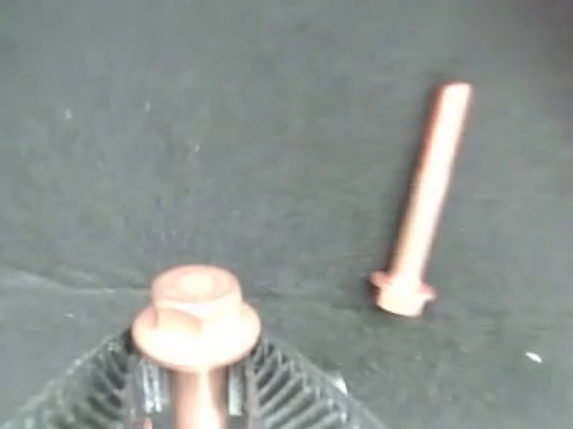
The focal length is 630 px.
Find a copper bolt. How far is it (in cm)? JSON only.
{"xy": [401, 291], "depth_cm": 20.4}
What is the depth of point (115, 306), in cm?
21.5
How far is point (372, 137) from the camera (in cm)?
20.1
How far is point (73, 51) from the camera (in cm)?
18.9
